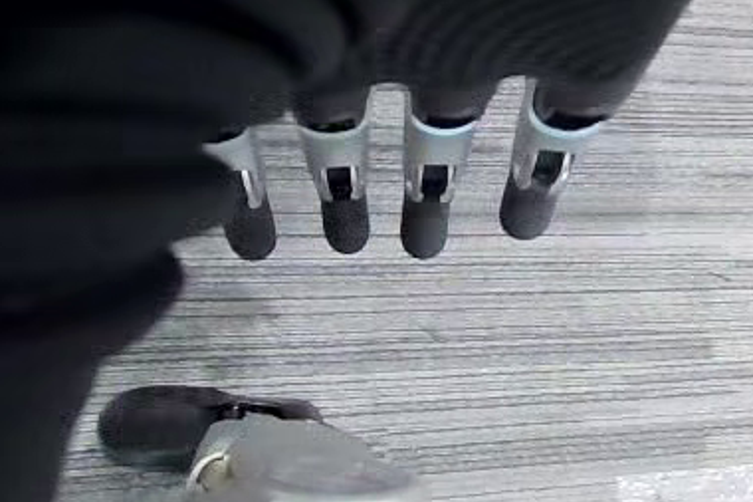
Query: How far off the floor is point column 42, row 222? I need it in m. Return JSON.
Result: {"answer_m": 0.516}
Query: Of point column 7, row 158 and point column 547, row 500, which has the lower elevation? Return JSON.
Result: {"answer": "point column 547, row 500"}
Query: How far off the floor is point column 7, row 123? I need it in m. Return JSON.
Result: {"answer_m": 0.524}
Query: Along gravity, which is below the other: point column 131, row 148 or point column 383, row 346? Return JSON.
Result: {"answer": "point column 383, row 346"}
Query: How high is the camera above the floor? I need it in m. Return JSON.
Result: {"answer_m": 0.577}
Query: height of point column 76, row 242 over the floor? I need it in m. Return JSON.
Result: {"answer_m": 0.512}
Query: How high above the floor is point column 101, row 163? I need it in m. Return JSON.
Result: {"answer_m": 0.516}
